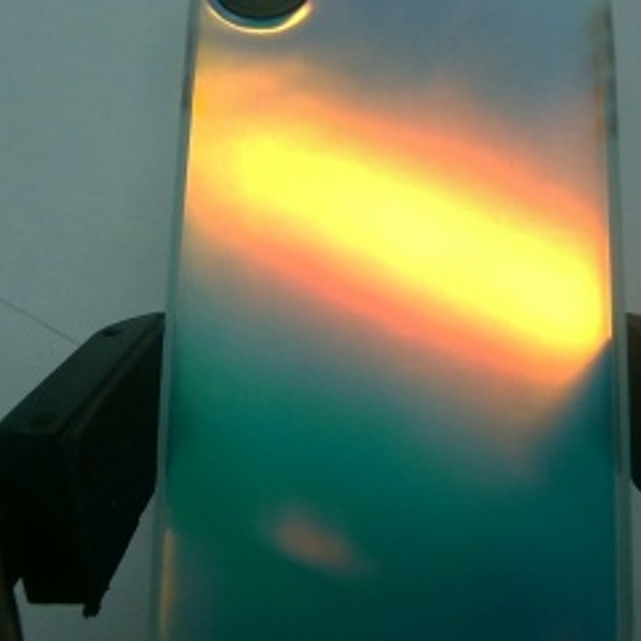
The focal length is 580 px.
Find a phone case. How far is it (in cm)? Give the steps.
Position in the image: (393, 500)
Edges: (169, 320), (615, 320)
Apparent size = 615 - 169 = 446 px
Physical size ~ 6.5 cm
Distance from the camera = focal length * physical size / apparent size = 580 * 6.5 / 446 = 8.5 cm
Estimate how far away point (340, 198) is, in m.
0.09
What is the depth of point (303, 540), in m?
0.08
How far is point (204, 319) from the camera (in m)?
0.08
